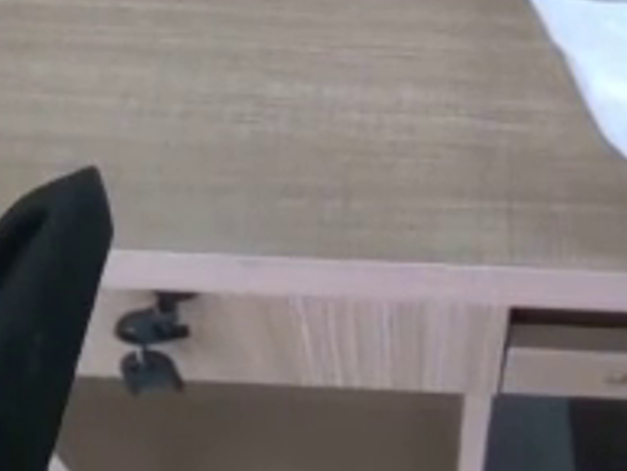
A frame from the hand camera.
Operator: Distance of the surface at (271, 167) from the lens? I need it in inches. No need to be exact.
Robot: 16
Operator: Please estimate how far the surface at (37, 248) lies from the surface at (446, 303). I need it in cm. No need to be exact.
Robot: 30
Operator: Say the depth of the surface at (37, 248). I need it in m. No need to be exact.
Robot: 0.12
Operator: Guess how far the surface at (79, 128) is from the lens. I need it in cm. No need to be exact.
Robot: 43
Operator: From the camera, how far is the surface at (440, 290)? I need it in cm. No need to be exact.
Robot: 40
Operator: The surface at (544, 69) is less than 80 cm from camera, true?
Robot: yes
